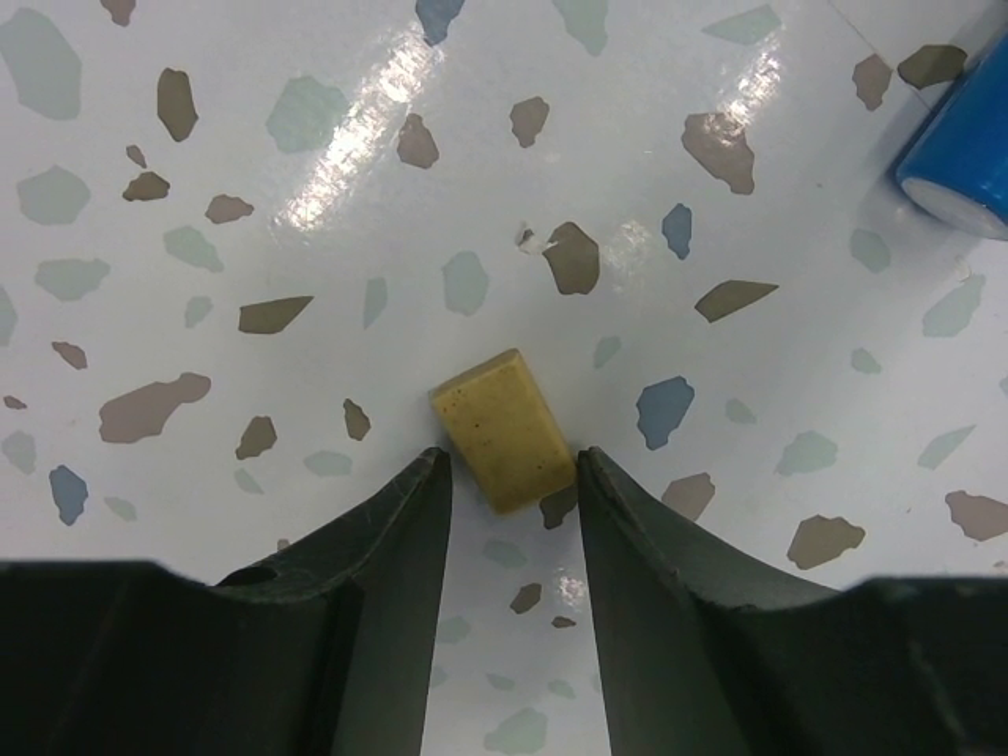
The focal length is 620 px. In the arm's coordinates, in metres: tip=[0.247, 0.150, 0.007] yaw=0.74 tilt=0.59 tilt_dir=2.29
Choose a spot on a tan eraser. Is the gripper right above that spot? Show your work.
Tan eraser: at (501, 429)
Going straight down, the gripper lands at: (510, 462)
Gap right in the image ≈ -0.002 m
Gap up in the image ≈ 0.011 m
Image right, in the arm's axes = (cos(yaw), sin(yaw)) = (cos(0.74), sin(0.74)) = (0.738, 0.674)
Image up, in the arm's axes = (-sin(yaw), cos(yaw)) = (-0.674, 0.738)
Move = gap right × image right + gap up × image up = -0.002 × (0.738, 0.674) + 0.011 × (-0.674, 0.738) = (-0.009, 0.007) m
Target = tip + move = (0.247, 0.150) + (-0.009, 0.007) = (0.238, 0.157) m
Distance to move = √((-0.009)² + 0.007²) = 0.011 m
Lined up (within 0.02 m)? 0.011 < 0.02, so yes
